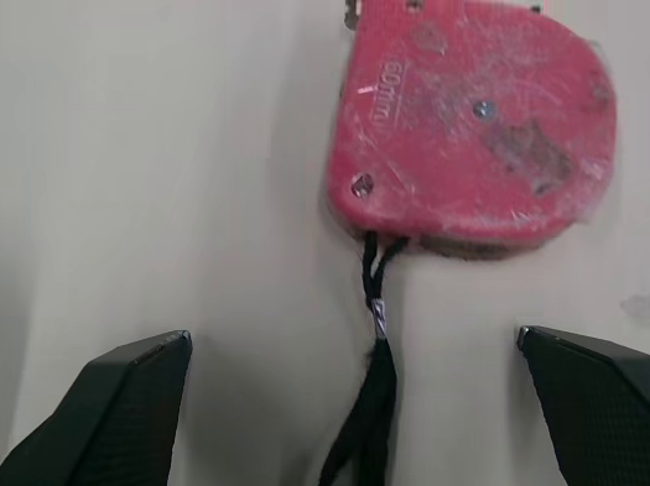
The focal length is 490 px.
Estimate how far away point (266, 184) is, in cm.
11.3
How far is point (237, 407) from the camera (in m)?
0.10
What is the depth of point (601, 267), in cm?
10.9
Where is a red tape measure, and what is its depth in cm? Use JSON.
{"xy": [473, 123], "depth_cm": 10.1}
